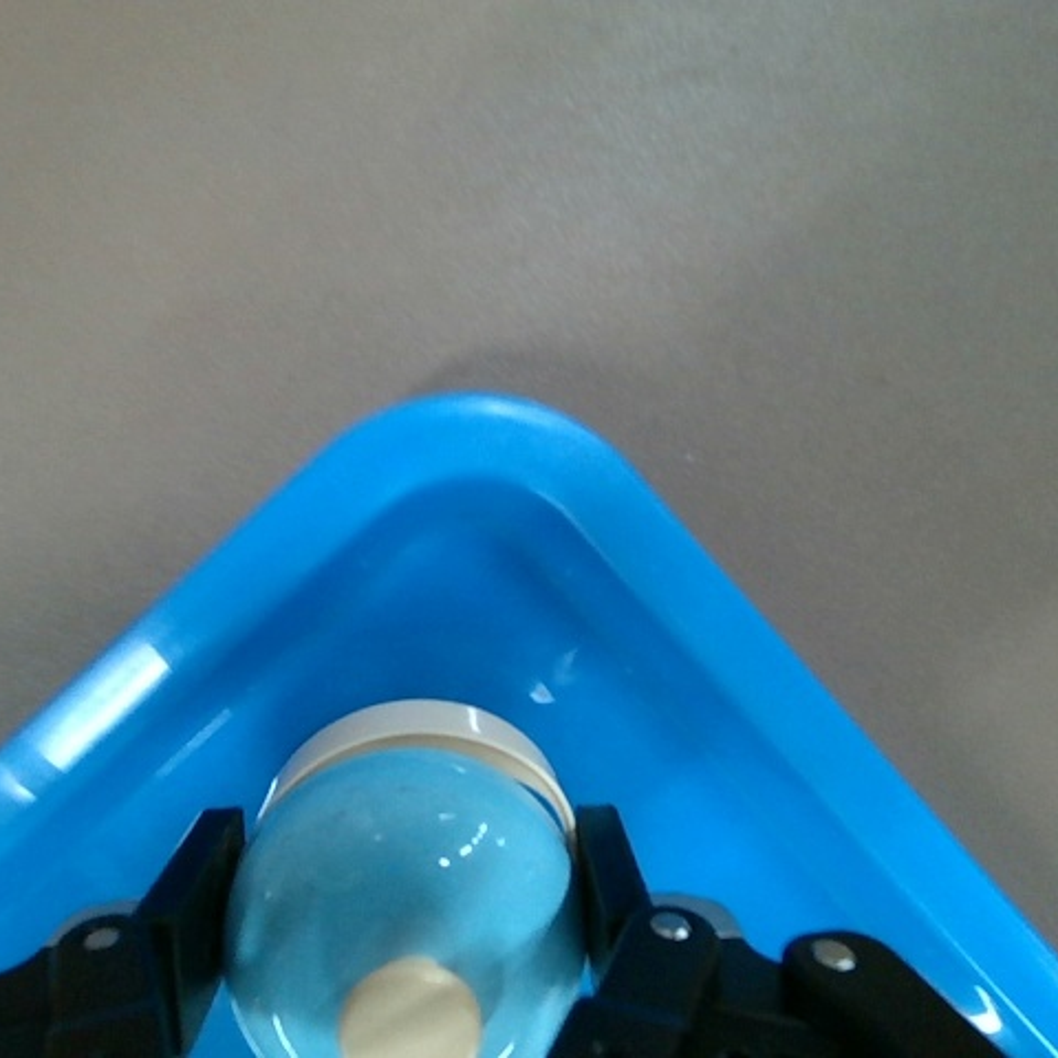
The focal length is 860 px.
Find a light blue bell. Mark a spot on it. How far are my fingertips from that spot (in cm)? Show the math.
Where the fingertips would meet: at (407, 843), depth ≈ 16.4 cm
Light blue bell: at (411, 882), depth ≈ 12.0 cm
Forward = object depth - fingertip depth = 12.0 - 16.4 = -4.4 cm
Right of the fingertips ≈ 0.3 cm
Down from the fingertips ≈ -1.0 cm
Straight-line distance = √(forward² + right² + down²) = √((-4.4)² + 0.3² + (-1.0)²) = 4.5 cm
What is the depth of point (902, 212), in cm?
17.0
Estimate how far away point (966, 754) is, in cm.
18.5
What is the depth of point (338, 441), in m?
0.14
